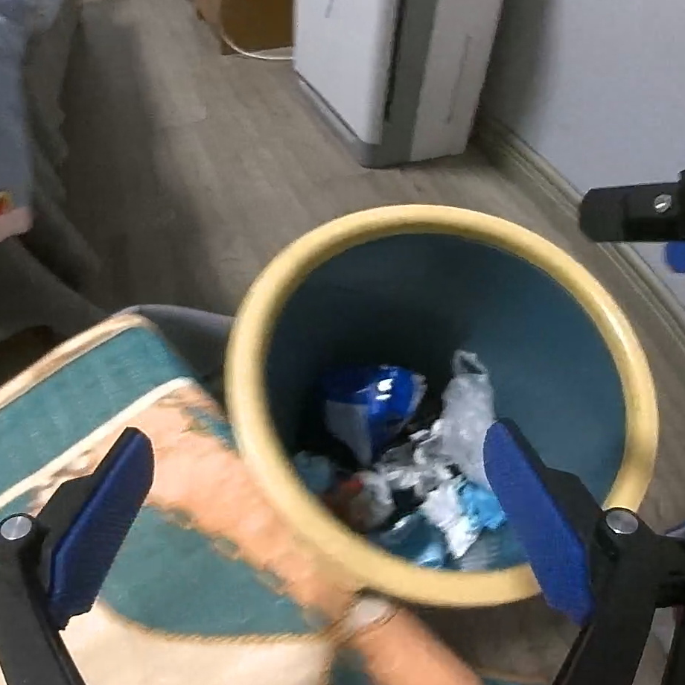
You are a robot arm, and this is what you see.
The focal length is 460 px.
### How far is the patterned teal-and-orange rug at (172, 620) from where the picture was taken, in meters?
0.18 m

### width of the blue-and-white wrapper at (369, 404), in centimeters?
8 cm

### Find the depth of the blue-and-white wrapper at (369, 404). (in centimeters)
36 cm

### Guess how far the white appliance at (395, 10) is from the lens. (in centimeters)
57 cm

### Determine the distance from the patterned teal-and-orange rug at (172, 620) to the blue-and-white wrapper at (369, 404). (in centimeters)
23 cm

